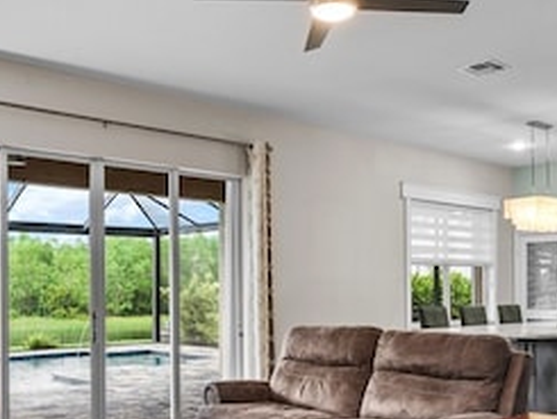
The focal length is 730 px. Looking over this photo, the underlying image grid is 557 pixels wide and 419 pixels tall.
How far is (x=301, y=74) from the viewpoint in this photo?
563 centimetres

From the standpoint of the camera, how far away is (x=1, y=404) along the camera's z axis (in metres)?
5.04

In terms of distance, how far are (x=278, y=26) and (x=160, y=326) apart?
9.26 ft

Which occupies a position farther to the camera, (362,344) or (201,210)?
(201,210)

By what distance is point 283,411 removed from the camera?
15.0ft

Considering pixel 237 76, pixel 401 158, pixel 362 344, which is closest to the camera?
pixel 362 344

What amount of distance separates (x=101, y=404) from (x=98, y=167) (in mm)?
1836

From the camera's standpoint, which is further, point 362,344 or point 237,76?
point 237,76

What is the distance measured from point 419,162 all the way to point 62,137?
4412 mm

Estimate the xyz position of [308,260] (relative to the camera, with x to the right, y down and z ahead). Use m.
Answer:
(0.29, 0.51, 7.10)

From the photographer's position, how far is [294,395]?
16.0 feet

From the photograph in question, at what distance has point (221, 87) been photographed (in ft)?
19.8

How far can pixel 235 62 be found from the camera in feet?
17.5

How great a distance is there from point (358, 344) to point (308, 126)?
3.04m

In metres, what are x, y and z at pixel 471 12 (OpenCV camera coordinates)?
(1.14, -1.15, 4.38)

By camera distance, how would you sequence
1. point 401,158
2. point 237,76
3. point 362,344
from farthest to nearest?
point 401,158 → point 237,76 → point 362,344

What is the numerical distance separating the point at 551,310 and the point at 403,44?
5823mm

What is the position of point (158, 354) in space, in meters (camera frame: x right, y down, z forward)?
(-1.03, 1.24, 6.16)

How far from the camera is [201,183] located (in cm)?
652

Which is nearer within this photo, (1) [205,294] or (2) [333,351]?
(2) [333,351]

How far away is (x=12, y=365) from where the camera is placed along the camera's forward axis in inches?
207

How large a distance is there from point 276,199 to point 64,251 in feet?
6.84

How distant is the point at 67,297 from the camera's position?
5.68 meters
